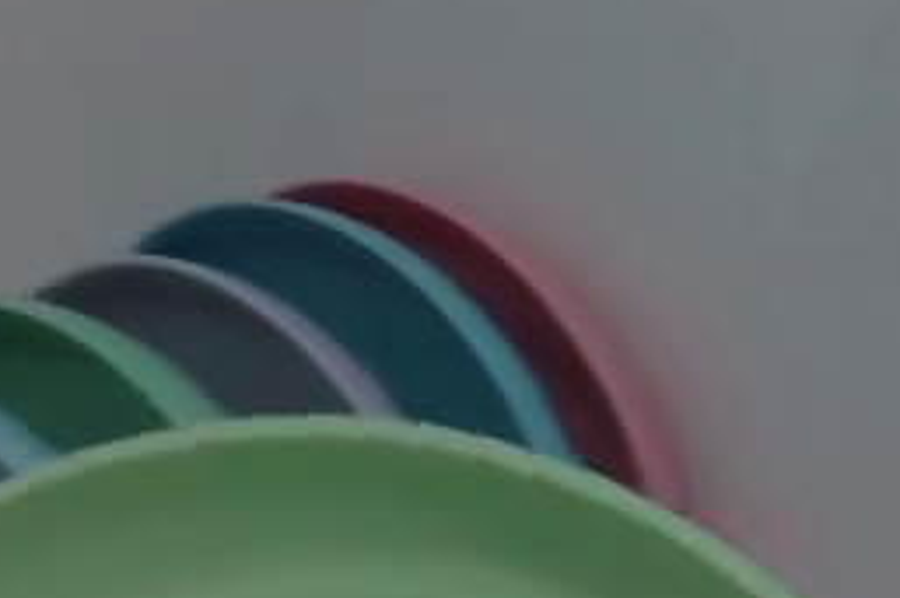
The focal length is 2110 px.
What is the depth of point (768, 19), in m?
0.449
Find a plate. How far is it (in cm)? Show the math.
Position in the image: (365, 292)
Endpoints: (206, 207), (560, 428)
Apparent size = √((560 − 206)² + (428 − 207)²) = 417 px
True size ≈ 9.6 cm
Depth = focal length × true size / apparent size = 2110 × 9.6 / 417 = 48.6 cm
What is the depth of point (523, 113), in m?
0.488
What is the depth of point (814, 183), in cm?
45.1
